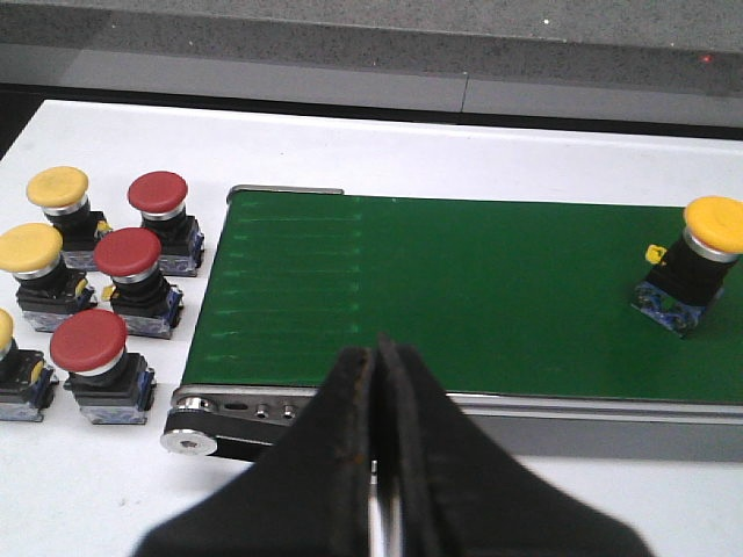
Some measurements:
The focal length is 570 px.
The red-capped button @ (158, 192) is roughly 3.6 centimetres across.
